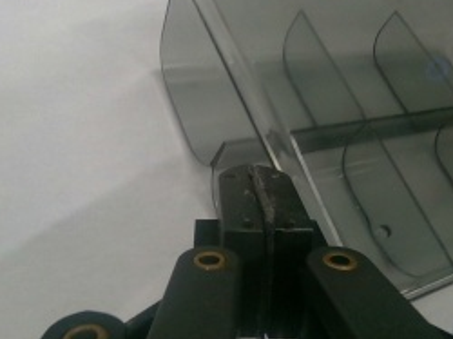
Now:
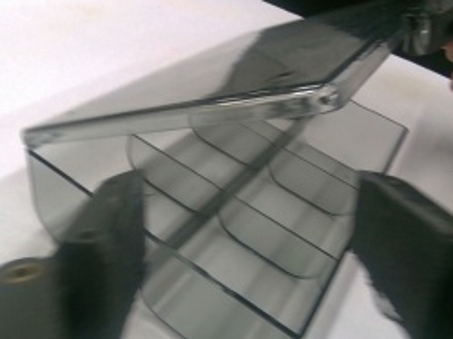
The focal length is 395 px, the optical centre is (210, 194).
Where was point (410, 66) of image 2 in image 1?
out of view
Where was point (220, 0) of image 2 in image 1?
out of view
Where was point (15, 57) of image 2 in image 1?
out of view
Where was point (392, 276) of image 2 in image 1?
on the gripper
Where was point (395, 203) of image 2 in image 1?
on the gripper
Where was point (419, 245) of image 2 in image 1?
on the gripper
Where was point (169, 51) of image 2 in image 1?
out of view
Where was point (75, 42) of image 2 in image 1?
out of view
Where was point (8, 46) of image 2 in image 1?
out of view
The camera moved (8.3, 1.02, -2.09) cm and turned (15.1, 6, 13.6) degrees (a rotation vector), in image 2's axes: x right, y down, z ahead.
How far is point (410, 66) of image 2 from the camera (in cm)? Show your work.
In image 1: out of view, so can't triangulate
Depth ≈ 47.1 cm
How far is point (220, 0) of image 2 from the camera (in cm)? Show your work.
In image 1: out of view, so can't triangulate
Depth ≈ 49.5 cm
